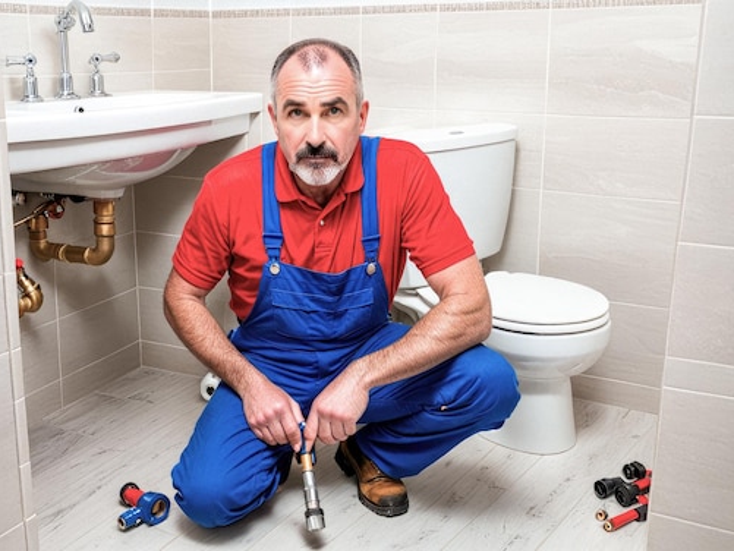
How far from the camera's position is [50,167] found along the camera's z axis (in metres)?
1.84

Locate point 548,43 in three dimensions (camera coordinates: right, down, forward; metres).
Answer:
(0.46, -0.58, 2.40)

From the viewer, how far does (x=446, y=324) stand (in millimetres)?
1819

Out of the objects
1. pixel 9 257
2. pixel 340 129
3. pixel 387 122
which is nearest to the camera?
pixel 9 257

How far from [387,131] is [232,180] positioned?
667 mm

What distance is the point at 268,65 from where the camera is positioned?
8.79ft

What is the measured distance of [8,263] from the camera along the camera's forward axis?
4.74 ft

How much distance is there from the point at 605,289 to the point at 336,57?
1.09 m

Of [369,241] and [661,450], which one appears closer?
[661,450]

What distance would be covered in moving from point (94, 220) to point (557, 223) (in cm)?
119

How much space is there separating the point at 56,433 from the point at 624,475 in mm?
1371

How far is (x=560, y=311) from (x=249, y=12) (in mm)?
1239

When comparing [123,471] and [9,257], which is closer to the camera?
[9,257]

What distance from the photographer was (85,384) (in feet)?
8.52

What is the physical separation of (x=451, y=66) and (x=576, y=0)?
357mm

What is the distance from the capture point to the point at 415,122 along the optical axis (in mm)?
2591

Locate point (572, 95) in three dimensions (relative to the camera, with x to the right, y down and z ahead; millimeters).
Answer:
(515, -451, 2412)

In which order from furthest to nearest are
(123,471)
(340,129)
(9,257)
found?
(123,471) → (340,129) → (9,257)

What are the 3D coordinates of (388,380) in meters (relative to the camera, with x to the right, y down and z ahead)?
(0.04, 0.20, 1.81)

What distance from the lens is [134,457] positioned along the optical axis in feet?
7.31

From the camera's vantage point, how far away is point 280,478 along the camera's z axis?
6.35 feet

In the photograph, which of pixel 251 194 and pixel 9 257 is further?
pixel 251 194

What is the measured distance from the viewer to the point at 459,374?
6.19ft
